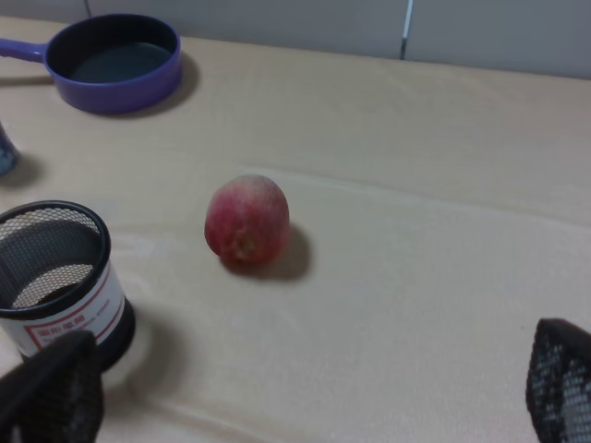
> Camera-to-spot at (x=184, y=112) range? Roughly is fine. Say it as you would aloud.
sixty centimetres
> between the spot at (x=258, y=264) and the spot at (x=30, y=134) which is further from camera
the spot at (x=30, y=134)
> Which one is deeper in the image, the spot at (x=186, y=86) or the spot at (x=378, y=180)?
the spot at (x=186, y=86)
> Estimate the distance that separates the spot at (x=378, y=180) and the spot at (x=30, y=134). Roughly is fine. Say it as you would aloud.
thirty-five centimetres
